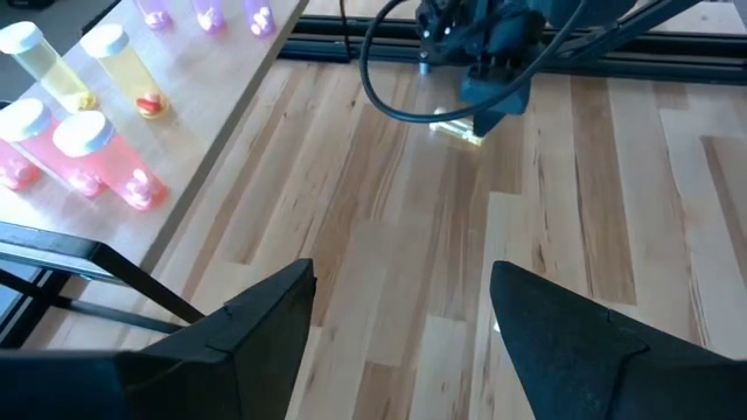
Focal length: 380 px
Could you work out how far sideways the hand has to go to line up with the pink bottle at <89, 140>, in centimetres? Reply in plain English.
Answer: To line the gripper up with the pink bottle at <89, 140>, it needs to move 15.9 cm to the left.
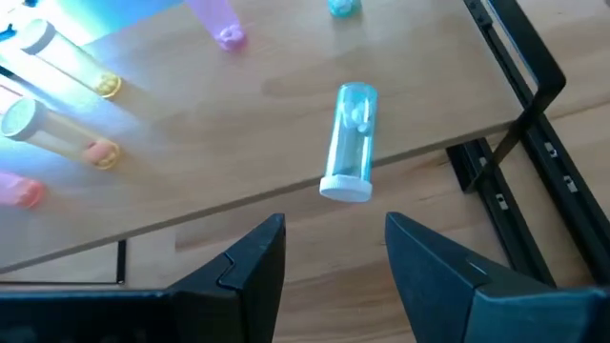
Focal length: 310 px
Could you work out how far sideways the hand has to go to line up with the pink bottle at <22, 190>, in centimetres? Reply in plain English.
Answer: To line the gripper up with the pink bottle at <22, 190>, it needs to move 23.0 cm to the left.
